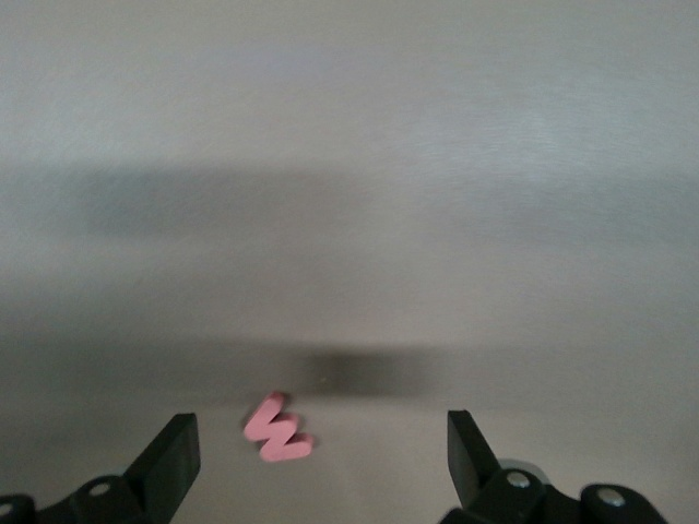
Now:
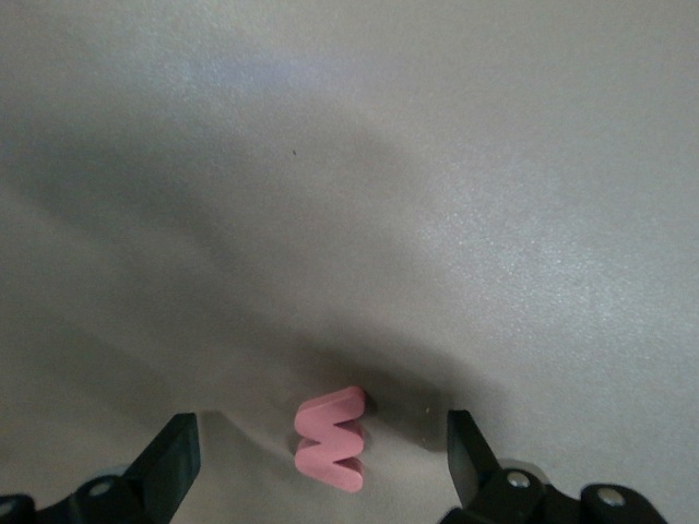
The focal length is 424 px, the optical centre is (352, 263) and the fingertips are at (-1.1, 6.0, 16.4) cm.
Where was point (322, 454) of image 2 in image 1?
[275, 443]
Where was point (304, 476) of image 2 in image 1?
[270, 462]
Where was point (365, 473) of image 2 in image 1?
[312, 439]
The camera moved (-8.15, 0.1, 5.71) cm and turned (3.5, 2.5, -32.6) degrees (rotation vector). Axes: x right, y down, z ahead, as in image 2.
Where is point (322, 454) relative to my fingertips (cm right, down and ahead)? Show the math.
Match in image 1: (275, 443)
Lens distortion: small
Corrected for the turn = (275, 443) rotated by (-3.5, -2.5, 32.6) degrees = (159, 397)
Parallax in x = 159 - 322 = -163 px
Pixels from centre = 159 - 352 = -193 px
Depth = (focal length × move right - pixels from centre × move ahead) / parallax = (424 × (-8.15) - (-193) × 5.71) / (-163) = (-3455.6 - (-1102.03)) / (-163) = -2353.57 / (-163) = 14.4 cm
Right of the camera = (x - centre x) × depth / focal length = (322 - 352) × 14.4 / 424 = -1.0 cm
Down from the camera = (y - centre y) × depth / focal length = (454 - 263) × 14.4 / 424 = 6.5 cm
From the fingertips = (right, down, depth) - fingertips = (-1.0, 6.5, 14.4) - (-1.1, 6.0, 16.4) = (0.1, 0.5, -2.0) cm
Between the fingers? yes
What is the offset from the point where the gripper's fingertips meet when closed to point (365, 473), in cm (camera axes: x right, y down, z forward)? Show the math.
Match in image 1: (312, 439)
Lens distortion: small
Corrected for the turn = (312, 439) rotated by (-3.5, -2.5, 32.6) degrees = (194, 414)
Parallax in x = 194 - 365 = -171 px
Pixels from centre = 194 - 352 = -158 px
Depth = (focal length × move right - pixels from centre × move ahead) / parallax = (424 × (-8.15) - (-158) × 5.71) / (-171) = (-3455.6 - (-902.18)) / (-171) = -2553.42 / (-171) = 14.9 cm
Right of the camera = (x - centre x) × depth / focal length = (365 - 352) × 14.9 / 424 = 0.5 cm
Down from the camera = (y - centre y) × depth / focal length = (473 - 263) × 14.9 / 424 = 7.4 cm
From the fingertips = (right, down, depth) - fingertips = (0.5, 7.4, 14.9) - (-1.1, 6.0, 16.4) = (1.6, 1.4, -1.5) cm
Between the fingers? maybe
